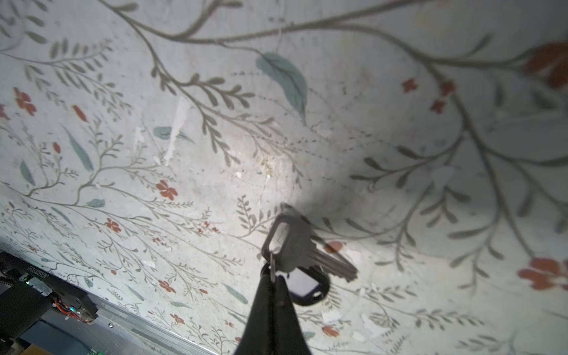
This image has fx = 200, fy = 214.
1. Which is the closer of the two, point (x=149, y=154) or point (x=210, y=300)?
Point (x=149, y=154)
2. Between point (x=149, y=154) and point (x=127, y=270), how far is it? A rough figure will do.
Approximately 16 centimeters
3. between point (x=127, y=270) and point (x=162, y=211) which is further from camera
Point (x=127, y=270)
